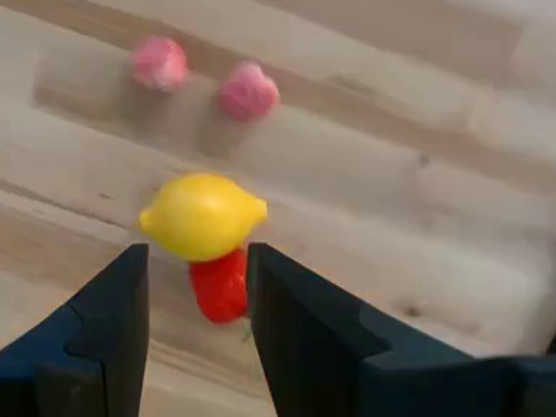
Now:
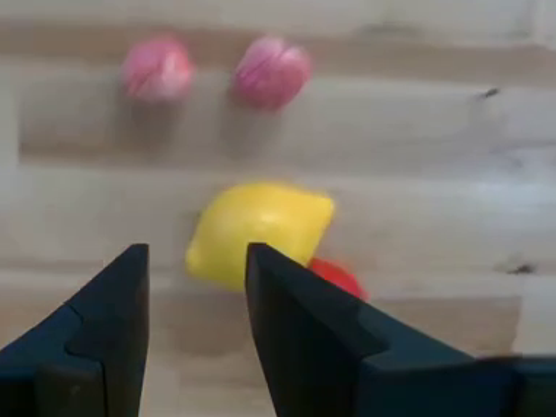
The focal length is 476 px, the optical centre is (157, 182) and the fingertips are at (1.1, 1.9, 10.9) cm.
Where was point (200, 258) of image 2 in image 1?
[150, 223]
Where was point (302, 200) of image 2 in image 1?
[241, 196]
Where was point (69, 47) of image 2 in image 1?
[94, 25]
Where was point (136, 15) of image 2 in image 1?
[153, 16]
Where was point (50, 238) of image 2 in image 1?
[39, 173]
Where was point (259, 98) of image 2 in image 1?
[234, 109]
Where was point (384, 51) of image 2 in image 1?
[345, 102]
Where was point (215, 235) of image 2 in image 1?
[166, 204]
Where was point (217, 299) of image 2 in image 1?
[157, 263]
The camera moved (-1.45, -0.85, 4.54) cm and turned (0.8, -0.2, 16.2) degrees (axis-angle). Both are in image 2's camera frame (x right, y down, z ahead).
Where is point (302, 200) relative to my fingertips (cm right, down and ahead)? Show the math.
Match in image 1: (241, 196)
Lens distortion: small
Without the rotation = (241, 196) rotated by (-0.8, 0.2, -16.2) degrees = (244, 178)
Shift in x = 244 − 302 = -58 px
Pixels from centre = 244 − 157 = 87 px
Depth = (focal length × move right − pixels from centre × move ahead) / shift = (476 × (-1.45) − 87 × 4.54) / (-58) = (-690.2 − 394.98) / (-58) = -1085.18 / (-58) = 18.7 cm
Right of the camera = (x − centre x) × depth / focal length = (302 − 157) × 18.7 / 476 = 5.7 cm
Down from the camera = (y − centre y) × depth / focal length = (200 − 182) × 18.7 / 476 = 0.7 cm
From the fingertips = (right, down, depth) − fingertips = (5.7, 0.7, 18.7) − (1.1, 1.9, 10.9) = (4.6, -1.2, 7.8) cm
Between the fingers? no
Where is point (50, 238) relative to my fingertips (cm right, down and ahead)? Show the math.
Match in image 1: (39, 173)
Lens distortion: small
Without the rotation = (39, 173) rotated by (-0.8, 0.2, -16.2) degrees = (44, 213)
Shift in y = 213 − 238 = -25 px
Pixels from centre = 213 − 182 = 31 px
Depth = (focal length × move down − pixels from centre × move ahead) / shift = (476 × (-0.85) − 31 × 4.54) / (-25) = (-404.6 − 140.74) / (-25) = -545.34 / (-25) = 21.8 cm
Right of the camera = (x − centre x) × depth / focal length = (50 − 157) × 21.8 / 476 = -4.9 cm
Down from the camera = (y − centre y) × depth / focal length = (238 − 182) × 21.8 / 476 = 2.6 cm
From the fingertips = (right, down, depth) − fingertips = (-4.9, 2.6, 21.8) − (1.1, 1.9, 10.9) = (-6.0, 0.7, 10.9) cm
Between the fingers? no
